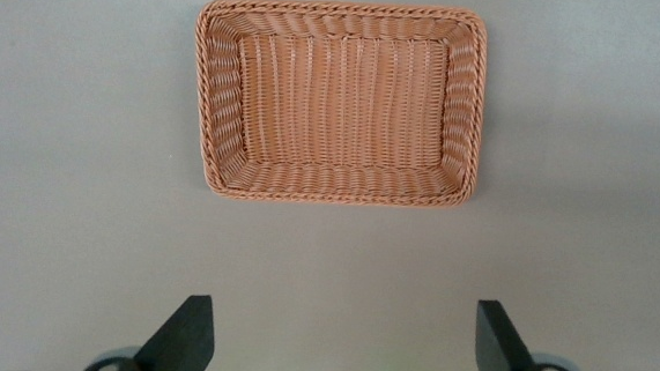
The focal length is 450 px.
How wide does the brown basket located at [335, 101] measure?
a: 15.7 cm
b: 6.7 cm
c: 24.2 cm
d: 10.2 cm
c
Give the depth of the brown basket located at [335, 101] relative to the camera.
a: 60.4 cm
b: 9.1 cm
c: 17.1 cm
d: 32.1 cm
a
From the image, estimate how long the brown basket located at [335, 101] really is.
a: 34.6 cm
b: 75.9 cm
a
